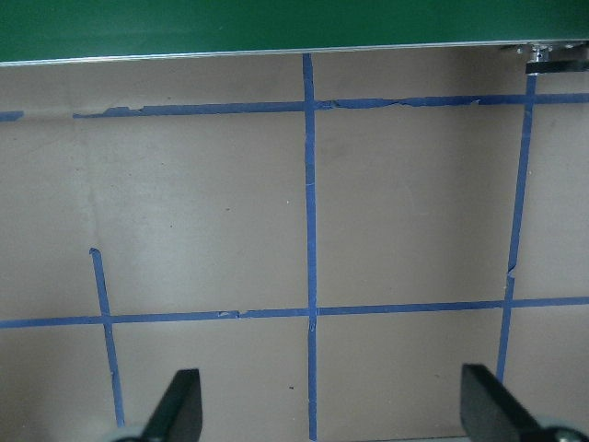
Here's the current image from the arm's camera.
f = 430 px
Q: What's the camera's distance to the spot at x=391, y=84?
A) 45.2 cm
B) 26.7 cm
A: A) 45.2 cm
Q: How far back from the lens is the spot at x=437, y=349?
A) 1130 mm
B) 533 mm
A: B) 533 mm
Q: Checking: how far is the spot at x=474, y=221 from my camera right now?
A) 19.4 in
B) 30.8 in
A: A) 19.4 in
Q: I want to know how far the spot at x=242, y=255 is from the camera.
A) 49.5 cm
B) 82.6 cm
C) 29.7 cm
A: A) 49.5 cm
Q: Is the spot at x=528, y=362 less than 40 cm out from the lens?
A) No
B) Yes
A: A) No
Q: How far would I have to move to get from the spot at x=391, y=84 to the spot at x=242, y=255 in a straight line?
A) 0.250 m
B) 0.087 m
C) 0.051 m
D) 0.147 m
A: A) 0.250 m
